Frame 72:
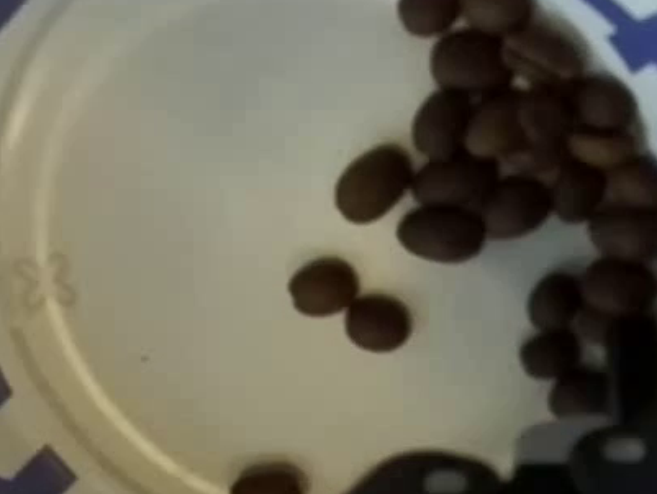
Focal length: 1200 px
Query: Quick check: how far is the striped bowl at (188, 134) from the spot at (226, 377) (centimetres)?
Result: roughly 3.9cm
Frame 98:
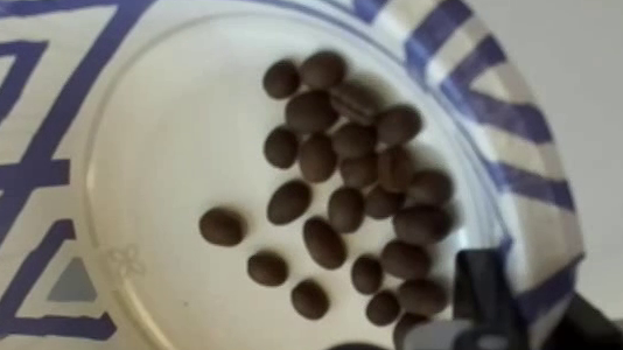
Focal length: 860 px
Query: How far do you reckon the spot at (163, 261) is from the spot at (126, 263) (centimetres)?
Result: Approximately 1.1cm.
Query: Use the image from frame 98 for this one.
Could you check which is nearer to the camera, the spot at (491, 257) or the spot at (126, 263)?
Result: The spot at (491, 257) is closer to the camera.
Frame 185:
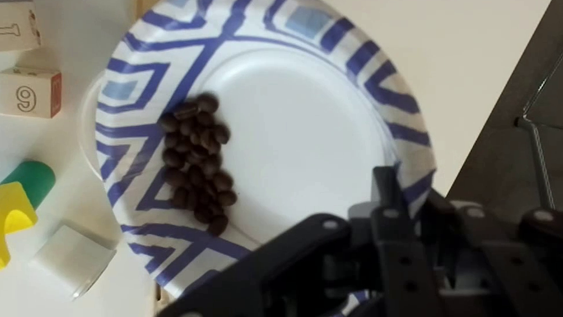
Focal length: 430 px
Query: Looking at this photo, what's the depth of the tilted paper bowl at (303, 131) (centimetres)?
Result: It's about 19.9cm away.
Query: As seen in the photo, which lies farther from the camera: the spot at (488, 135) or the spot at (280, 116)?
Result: The farther one is the spot at (488, 135).
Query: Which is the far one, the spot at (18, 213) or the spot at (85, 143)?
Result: The spot at (85, 143).
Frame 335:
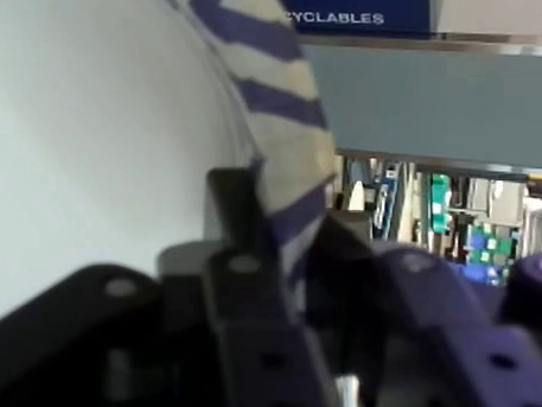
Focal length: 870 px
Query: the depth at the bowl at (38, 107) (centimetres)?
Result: 19.3cm, roughly.
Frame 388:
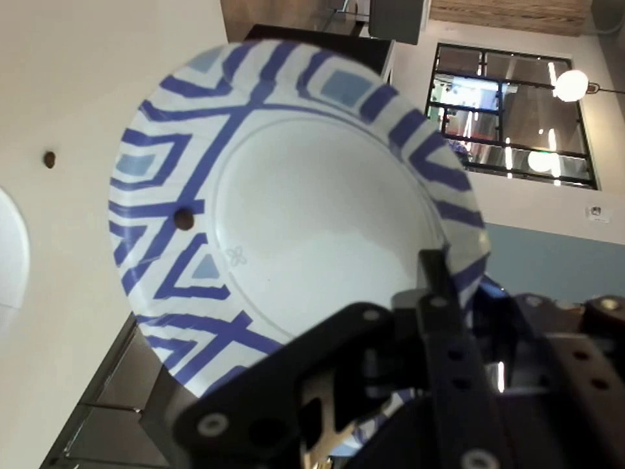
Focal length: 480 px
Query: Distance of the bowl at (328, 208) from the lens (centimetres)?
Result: Looks like 19.8cm.
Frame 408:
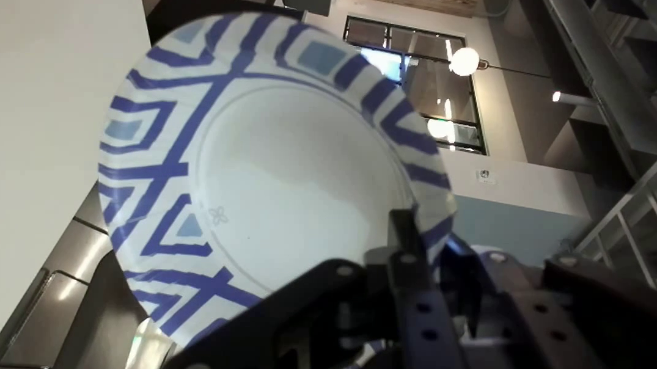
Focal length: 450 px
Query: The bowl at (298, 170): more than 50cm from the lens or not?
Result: no
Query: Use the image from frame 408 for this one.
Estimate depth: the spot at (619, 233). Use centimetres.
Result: Depth: 320.0cm.
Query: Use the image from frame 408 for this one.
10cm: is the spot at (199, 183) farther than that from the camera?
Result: yes
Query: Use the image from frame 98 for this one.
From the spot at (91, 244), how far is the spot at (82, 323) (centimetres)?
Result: My estimate is 2.2cm.
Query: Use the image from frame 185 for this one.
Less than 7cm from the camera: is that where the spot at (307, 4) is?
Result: no
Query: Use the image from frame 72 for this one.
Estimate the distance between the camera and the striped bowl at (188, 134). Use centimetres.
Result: It's roughly 18.4cm from the lens.
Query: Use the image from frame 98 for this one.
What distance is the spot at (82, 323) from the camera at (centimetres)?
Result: It's 23.3cm away.
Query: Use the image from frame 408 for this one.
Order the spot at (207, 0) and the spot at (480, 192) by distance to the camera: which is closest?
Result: The spot at (207, 0) is closer to the camera.
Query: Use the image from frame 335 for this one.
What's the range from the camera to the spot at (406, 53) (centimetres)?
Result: Maybe 296.9cm.
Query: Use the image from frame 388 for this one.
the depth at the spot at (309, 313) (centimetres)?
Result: Roughly 21.6cm from the viewpoint.
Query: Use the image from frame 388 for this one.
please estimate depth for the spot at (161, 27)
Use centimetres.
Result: Depth: 48.4cm.
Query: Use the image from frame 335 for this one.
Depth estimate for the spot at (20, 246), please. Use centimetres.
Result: About 20.7cm from the camera.
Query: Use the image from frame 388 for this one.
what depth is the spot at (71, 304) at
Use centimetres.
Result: Roughly 43.3cm.
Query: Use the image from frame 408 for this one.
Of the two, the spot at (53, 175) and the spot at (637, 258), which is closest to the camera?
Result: The spot at (53, 175) is nearer.
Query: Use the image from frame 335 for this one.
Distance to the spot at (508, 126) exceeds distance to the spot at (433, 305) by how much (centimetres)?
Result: That's about 306.2cm.
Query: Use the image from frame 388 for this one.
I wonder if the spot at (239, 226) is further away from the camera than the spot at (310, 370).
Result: yes
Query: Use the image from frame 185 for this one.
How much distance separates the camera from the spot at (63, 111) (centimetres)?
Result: The camera is 34.4cm from the spot at (63, 111).
